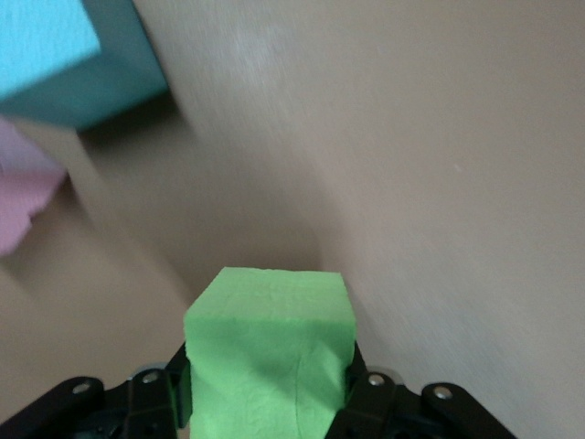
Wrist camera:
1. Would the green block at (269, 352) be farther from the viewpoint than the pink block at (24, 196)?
No
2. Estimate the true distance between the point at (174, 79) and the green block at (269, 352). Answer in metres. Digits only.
0.148
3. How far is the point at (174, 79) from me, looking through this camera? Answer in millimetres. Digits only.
186
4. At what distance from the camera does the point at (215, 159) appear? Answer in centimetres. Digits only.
19.1
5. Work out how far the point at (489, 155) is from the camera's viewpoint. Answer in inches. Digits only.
7.2
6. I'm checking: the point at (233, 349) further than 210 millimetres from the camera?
No
